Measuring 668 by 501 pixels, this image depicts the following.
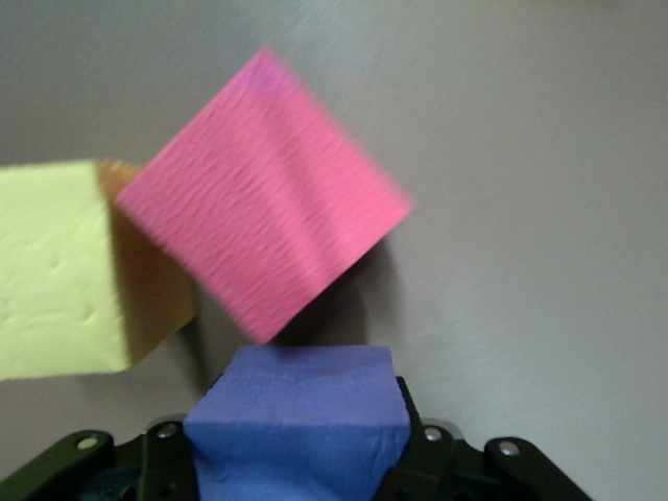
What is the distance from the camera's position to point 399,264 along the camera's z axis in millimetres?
176

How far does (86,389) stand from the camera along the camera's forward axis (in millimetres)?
184

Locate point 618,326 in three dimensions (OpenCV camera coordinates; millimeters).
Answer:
(126, 32, 180)

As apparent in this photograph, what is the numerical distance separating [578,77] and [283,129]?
13.2 cm

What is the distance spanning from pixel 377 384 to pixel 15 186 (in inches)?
4.77

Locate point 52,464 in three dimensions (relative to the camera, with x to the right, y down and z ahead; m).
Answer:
(-0.069, 0.051, 0.097)

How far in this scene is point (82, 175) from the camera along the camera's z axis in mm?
111

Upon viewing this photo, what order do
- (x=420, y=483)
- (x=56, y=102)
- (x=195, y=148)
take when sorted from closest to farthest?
1. (x=420, y=483)
2. (x=195, y=148)
3. (x=56, y=102)

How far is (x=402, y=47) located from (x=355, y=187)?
85 millimetres

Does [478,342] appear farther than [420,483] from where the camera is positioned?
Yes

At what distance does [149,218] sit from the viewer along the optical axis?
0.112 metres

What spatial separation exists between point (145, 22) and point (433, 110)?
12.2 centimetres

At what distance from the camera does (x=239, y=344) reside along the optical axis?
0.181 meters

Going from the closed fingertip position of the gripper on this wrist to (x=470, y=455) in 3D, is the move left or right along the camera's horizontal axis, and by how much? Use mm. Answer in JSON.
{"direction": "right", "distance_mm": 47}

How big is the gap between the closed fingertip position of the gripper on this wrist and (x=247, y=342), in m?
0.041

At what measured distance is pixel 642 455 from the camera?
18.9 centimetres

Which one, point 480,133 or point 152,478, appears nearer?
point 152,478

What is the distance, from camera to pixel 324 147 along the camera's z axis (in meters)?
0.111

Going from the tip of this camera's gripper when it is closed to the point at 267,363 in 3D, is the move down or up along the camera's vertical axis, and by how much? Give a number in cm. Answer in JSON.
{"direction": "up", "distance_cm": 2.2}

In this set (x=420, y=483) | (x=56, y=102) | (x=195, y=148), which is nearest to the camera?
(x=420, y=483)

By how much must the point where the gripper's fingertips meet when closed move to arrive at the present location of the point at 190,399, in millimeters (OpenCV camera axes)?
(-57, 4, 20)

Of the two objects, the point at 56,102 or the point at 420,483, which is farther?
the point at 56,102

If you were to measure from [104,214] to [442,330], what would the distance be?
13.8cm

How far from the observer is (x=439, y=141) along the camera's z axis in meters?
0.168

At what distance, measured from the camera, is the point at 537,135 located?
0.550ft

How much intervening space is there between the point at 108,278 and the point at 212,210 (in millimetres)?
36

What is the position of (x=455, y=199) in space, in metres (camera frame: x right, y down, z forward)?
(0.050, -0.023, 0.172)
